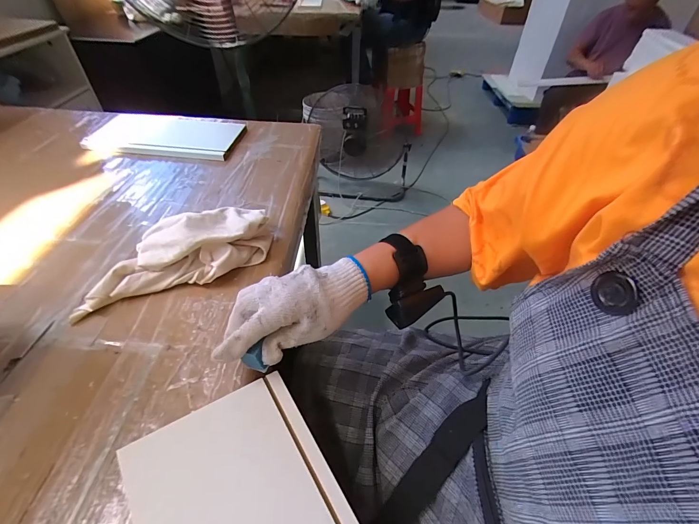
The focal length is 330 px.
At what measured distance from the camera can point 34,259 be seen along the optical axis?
0.450 metres

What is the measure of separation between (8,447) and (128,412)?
95mm

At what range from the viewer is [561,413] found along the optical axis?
0.184 meters

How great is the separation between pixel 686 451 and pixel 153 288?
1.579 ft

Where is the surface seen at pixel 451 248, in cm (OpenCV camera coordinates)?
(11.6, -1.5, 37.0)

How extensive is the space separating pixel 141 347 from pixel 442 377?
355 millimetres

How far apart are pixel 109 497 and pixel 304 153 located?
61.4cm

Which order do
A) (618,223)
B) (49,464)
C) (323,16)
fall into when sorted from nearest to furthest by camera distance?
(618,223), (49,464), (323,16)

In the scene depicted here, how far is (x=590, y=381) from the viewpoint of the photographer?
0.586 feet

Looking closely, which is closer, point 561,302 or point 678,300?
point 678,300

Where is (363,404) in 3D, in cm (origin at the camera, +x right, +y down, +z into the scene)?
(1.8, 18.7, 42.8)

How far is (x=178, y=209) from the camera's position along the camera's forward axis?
541 millimetres

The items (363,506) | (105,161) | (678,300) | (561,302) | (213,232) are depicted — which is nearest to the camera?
(678,300)

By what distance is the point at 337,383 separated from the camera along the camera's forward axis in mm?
439

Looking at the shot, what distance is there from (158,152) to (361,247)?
1.251m

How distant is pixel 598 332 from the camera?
0.181m

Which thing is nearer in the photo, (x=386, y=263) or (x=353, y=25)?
(x=386, y=263)

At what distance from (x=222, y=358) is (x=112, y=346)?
6.31 inches

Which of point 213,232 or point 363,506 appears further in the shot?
point 213,232

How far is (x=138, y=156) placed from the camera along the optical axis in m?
0.676

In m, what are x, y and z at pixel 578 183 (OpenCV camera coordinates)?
(0.159, -0.054, 0.226)

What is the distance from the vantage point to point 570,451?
176 mm

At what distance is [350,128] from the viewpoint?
1.811m
